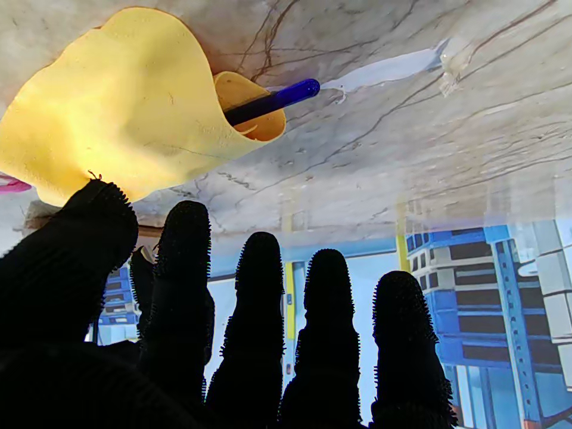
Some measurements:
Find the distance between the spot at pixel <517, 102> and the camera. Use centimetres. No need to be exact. approx. 14 cm
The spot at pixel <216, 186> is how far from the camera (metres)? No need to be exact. approx. 0.24 m
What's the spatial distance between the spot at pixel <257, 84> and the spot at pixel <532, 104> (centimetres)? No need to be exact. approx. 11 cm
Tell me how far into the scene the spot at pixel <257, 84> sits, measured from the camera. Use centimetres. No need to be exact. approx. 12 cm
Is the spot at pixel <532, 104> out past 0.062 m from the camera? yes
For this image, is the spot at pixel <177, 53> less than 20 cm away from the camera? yes
